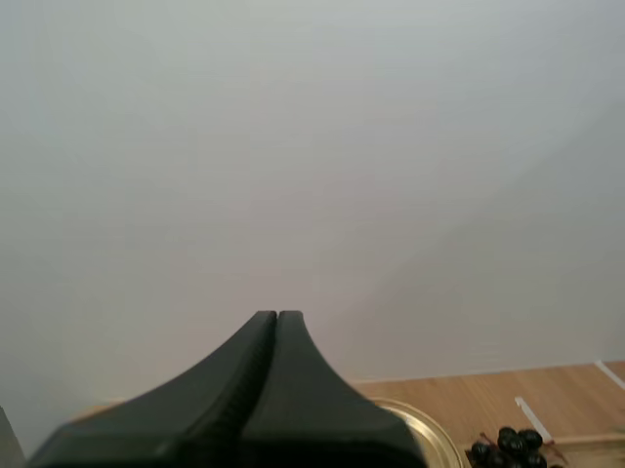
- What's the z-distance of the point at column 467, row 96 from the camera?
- 46.0 cm
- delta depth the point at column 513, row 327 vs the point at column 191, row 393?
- 51.6 cm
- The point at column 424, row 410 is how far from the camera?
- 54.2 cm
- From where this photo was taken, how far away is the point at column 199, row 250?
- 51.1 cm
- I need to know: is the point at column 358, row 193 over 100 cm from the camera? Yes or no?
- no
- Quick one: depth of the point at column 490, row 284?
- 55.4 cm
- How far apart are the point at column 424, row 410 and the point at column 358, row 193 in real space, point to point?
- 32.6 cm
